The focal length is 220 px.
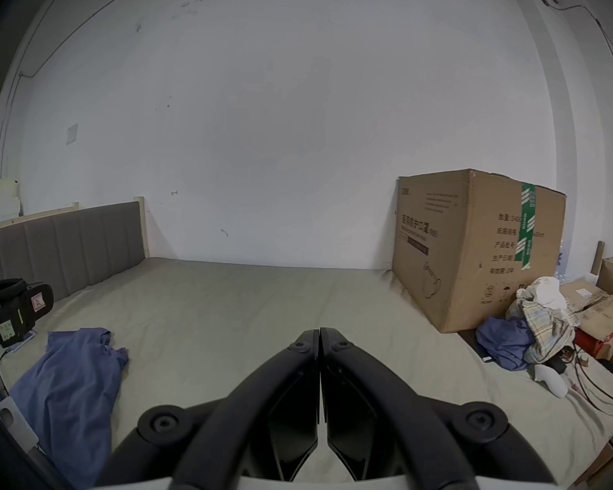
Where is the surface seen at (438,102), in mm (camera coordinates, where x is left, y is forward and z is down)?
(-723, 919, -786)

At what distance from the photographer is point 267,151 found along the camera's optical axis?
1.070 meters

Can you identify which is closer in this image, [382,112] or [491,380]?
[491,380]

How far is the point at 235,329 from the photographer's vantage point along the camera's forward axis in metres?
0.616

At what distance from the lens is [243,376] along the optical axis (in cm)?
43.9

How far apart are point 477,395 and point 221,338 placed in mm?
662

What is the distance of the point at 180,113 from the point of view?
3.400 feet

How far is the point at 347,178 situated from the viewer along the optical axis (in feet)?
3.533

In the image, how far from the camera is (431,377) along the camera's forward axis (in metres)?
0.408

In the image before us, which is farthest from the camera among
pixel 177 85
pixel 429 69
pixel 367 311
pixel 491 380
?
pixel 177 85

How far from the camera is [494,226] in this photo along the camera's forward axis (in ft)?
1.578

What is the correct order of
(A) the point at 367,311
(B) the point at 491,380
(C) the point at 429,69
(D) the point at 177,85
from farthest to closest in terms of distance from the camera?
(D) the point at 177,85
(C) the point at 429,69
(A) the point at 367,311
(B) the point at 491,380

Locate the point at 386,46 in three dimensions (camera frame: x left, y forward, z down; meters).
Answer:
(-0.425, 0.858, -1.111)

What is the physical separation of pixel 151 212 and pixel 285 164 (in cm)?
90.2

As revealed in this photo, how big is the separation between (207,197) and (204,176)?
12.0cm

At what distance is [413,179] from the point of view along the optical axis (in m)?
0.855

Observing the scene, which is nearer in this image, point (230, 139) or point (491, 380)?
point (491, 380)

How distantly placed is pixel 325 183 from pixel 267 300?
635 millimetres

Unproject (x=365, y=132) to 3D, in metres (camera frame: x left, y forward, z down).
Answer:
(-0.291, 1.009, -0.569)

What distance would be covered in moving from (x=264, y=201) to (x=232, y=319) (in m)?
0.655

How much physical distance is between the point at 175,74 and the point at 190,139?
50.4 centimetres

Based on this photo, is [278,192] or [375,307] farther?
[278,192]

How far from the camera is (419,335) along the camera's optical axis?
58.0cm
